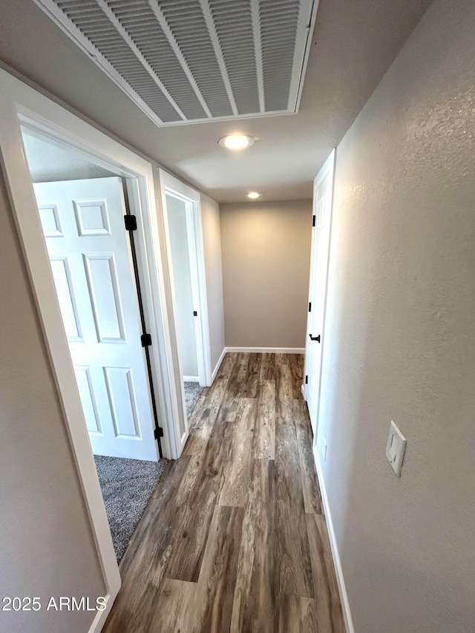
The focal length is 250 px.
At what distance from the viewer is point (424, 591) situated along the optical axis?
58 centimetres

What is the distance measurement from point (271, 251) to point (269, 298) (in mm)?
664

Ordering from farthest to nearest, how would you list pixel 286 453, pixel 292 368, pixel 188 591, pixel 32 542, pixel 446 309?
1. pixel 292 368
2. pixel 286 453
3. pixel 188 591
4. pixel 32 542
5. pixel 446 309

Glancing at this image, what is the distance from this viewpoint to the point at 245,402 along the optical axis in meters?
2.75

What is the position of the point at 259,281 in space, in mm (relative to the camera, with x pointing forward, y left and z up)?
(3662, -316, 503)

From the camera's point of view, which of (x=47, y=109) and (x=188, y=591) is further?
(x=188, y=591)

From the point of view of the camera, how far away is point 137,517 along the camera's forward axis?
5.30 feet

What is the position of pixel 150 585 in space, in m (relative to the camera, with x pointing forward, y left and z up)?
(1.28, 0.44, -1.36)

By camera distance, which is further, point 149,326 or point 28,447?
point 149,326

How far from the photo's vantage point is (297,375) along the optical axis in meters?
3.25

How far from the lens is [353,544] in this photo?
1.08 meters

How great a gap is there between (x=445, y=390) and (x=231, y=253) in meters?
3.31

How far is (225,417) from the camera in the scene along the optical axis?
253 cm

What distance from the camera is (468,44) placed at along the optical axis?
1.54 feet

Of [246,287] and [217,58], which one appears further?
[246,287]

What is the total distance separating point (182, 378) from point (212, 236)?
180cm

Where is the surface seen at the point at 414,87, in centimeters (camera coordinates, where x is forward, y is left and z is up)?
(65, -45, 59)

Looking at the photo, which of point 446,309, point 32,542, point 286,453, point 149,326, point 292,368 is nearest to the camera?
point 446,309

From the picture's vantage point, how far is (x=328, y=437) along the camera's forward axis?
161 cm

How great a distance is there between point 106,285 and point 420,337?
5.56ft

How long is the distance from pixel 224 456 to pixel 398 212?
2.03 metres

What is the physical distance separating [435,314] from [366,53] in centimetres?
75

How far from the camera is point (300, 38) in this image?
0.63 m
